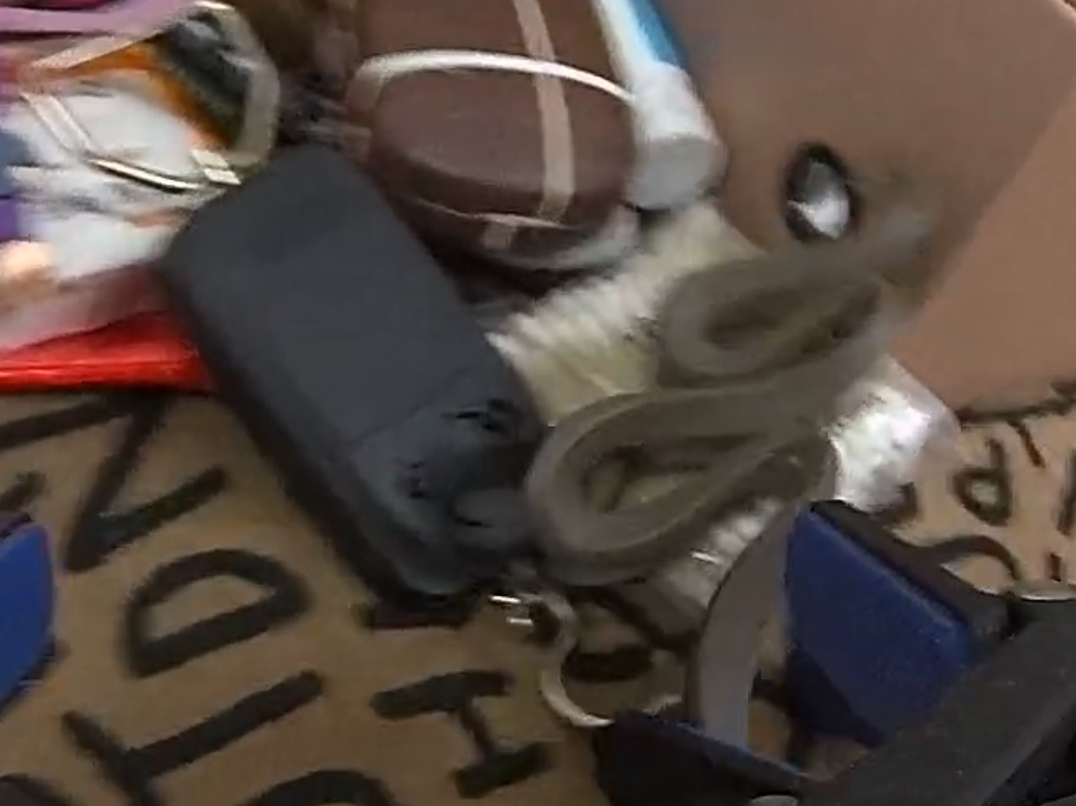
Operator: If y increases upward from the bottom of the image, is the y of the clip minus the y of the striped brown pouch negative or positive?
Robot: negative
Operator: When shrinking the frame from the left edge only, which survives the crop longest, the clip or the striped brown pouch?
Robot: the clip
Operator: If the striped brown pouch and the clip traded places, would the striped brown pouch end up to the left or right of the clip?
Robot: right
